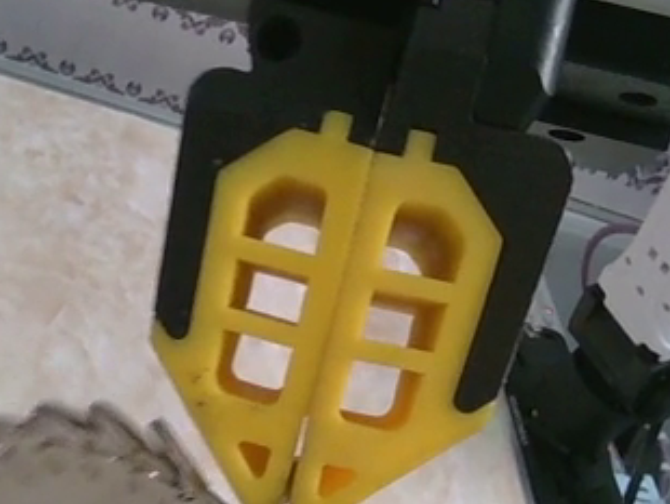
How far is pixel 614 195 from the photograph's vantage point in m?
0.900

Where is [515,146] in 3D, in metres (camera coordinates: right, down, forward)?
(0.023, -0.013, 0.112)

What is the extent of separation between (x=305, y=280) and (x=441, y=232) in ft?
0.065

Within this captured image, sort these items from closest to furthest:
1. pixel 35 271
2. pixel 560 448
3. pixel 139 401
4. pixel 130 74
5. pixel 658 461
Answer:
pixel 139 401
pixel 35 271
pixel 560 448
pixel 658 461
pixel 130 74

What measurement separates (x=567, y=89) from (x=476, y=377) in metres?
0.056

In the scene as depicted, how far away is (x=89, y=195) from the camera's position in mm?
588

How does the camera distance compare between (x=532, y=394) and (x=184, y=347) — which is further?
(x=532, y=394)

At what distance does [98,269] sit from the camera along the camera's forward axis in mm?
544

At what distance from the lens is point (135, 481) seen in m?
0.143

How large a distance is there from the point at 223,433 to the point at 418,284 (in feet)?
0.121

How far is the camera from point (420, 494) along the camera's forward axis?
0.531m

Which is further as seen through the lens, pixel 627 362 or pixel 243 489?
pixel 627 362

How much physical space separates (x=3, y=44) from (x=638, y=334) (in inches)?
21.92

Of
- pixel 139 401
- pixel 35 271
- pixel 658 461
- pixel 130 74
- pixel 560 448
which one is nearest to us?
pixel 139 401

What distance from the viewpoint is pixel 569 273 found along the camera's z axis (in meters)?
0.794

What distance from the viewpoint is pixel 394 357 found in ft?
0.393

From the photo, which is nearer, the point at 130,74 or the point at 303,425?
the point at 303,425

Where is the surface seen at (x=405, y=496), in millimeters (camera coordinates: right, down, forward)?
(43, 151, 524)

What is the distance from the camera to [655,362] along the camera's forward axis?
1.709 feet

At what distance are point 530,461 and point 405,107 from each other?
522 mm

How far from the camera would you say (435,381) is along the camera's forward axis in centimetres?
12.0

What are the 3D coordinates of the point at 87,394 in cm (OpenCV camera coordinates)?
(-14.1, 8.1, 47.3)

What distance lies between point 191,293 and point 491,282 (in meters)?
0.042
